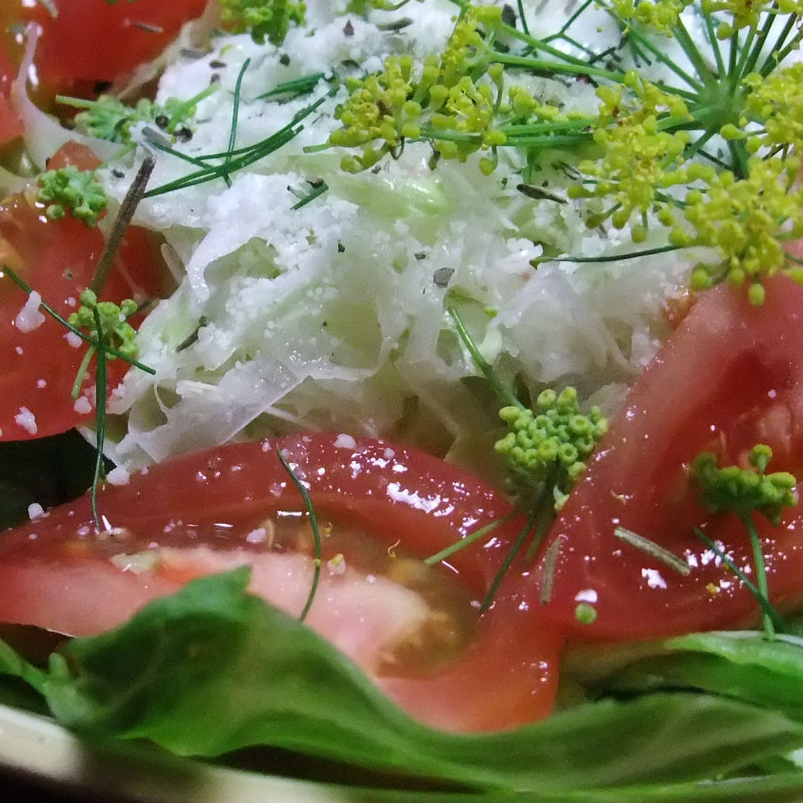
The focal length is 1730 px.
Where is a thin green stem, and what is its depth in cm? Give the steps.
Pixel: (311, 522)
Edge pixels: (276, 444), (305, 619)
Span in pixels = √((305 − 276)² + (619 − 444)²) = 177 px
Real span ≈ 2.1 cm
Depth = focal length × real span ÷ span in pixels = 1730 × 2.1 ÷ 177 = 20.5 cm
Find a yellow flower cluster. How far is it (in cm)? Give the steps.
Pixel: (429, 101)
Edge pixels: (333, 145), (497, 65)
Span in pixels = √((497 − 333)² + (145 − 65)²) = 182 px
Real span ≈ 2.2 cm
Depth = focal length × real span ÷ span in pixels = 1730 × 2.2 ÷ 182 = 20.9 cm
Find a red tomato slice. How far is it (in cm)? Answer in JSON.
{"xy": [278, 543], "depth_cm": 21.0}
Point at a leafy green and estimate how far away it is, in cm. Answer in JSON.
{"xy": [341, 712], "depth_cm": 18.2}
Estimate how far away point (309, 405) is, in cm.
22.7
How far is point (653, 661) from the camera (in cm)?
20.8
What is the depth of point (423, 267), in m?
0.226
